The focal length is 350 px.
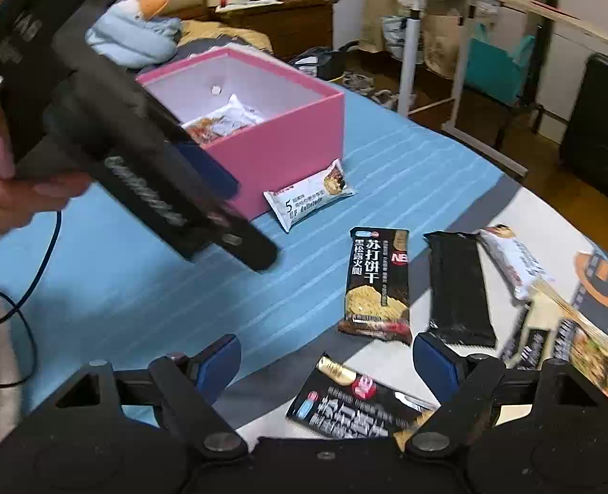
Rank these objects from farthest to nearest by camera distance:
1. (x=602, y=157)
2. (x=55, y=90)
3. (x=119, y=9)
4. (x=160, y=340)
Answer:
(x=602, y=157)
(x=119, y=9)
(x=160, y=340)
(x=55, y=90)

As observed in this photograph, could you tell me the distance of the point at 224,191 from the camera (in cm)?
23.9

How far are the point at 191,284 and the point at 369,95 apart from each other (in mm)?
1477

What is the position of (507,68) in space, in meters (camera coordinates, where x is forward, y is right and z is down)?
(1.128, 0.806, -0.735)

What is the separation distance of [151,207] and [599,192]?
1.607 metres

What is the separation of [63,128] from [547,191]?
1.407 m

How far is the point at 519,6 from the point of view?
55.1 cm

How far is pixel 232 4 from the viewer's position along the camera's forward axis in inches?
42.17

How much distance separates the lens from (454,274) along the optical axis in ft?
1.034

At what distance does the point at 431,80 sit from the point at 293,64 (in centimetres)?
79.3

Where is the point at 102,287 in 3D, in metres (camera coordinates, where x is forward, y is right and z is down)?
(0.340, -0.220, 0.041)

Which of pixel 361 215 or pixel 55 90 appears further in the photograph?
pixel 361 215

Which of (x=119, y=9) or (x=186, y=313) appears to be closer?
(x=186, y=313)

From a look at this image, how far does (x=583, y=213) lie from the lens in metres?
1.005

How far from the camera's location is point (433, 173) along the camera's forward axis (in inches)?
17.31

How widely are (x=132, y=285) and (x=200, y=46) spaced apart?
2.808ft

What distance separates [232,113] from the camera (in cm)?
56.6

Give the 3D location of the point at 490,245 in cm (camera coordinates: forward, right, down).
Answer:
(32.7, 19.0, -0.3)

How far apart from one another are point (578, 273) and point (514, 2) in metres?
0.660

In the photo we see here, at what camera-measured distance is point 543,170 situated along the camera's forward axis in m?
1.172

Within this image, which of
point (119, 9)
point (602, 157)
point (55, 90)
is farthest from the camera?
point (602, 157)

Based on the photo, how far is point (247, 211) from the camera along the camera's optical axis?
1.228 ft

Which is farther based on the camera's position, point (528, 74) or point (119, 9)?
point (528, 74)
